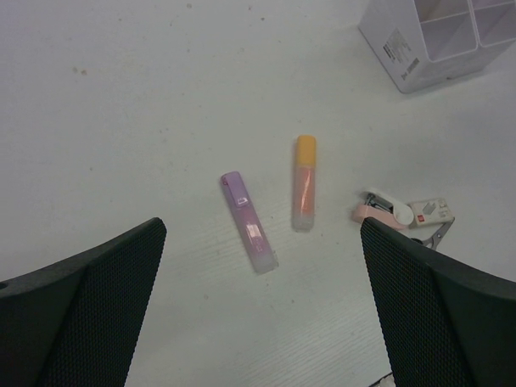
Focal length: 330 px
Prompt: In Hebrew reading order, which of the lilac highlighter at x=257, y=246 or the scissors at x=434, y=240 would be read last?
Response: the lilac highlighter

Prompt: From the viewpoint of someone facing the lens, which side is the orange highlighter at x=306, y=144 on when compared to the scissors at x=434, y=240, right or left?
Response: right

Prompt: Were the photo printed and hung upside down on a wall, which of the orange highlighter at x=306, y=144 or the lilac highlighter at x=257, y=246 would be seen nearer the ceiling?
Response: the lilac highlighter

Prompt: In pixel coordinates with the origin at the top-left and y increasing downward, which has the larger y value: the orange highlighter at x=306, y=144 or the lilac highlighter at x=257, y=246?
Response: the lilac highlighter

